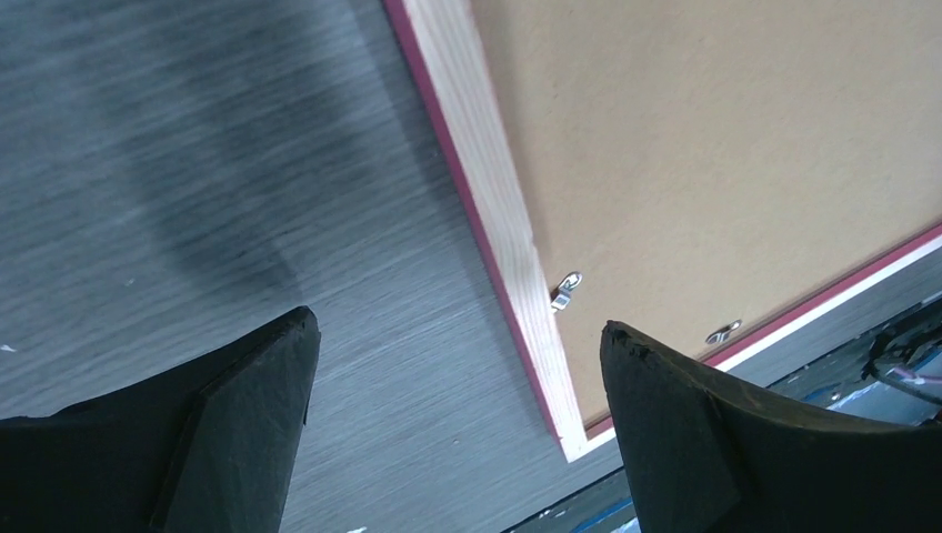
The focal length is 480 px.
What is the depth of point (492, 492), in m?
0.29
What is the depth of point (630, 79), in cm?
14.9
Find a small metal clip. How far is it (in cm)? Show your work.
Position in the image: (560, 297)
Edges: (552, 307), (581, 274)
Span in the image = √((581 − 552)² + (307 − 274)²) = 44 px
Actual span ≈ 1.7 cm
Depth = focal length × actual span ÷ span in the image = 480 × 1.7 ÷ 44 = 18.5 cm
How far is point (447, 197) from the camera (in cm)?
15.5
